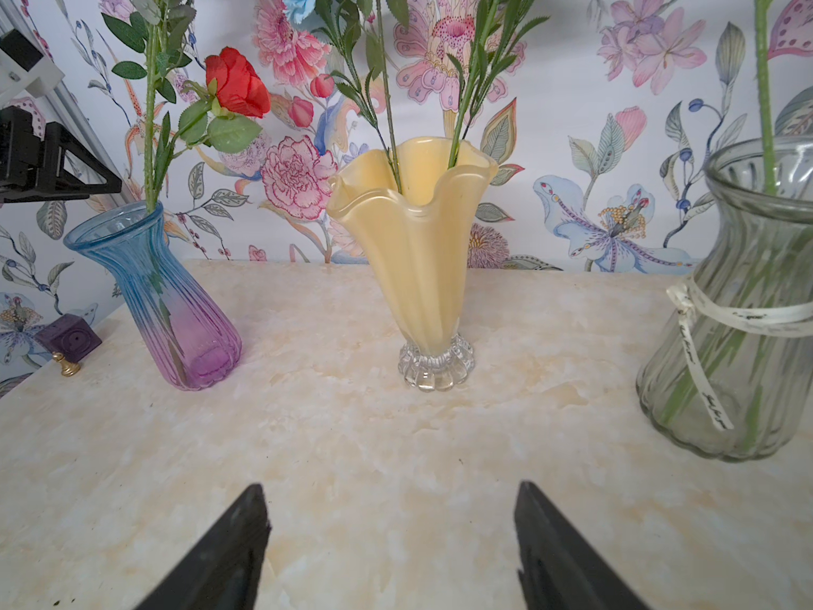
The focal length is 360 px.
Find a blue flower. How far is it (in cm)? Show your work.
Pixel: (605, 244)
Edges: (610, 271), (618, 196)
Size in the image = √((618 − 610)² + (271 − 196)²) = 75 px
Physical size ≈ 9.9 cm
Distance from the camera = focal length × physical size / size in the image = 360 × 9.9 / 75 = 47.5 cm
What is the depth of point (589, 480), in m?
0.307
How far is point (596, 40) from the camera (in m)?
0.372
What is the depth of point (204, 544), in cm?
7.5
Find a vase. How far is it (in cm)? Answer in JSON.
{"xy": [148, 280], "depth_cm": 40.8}
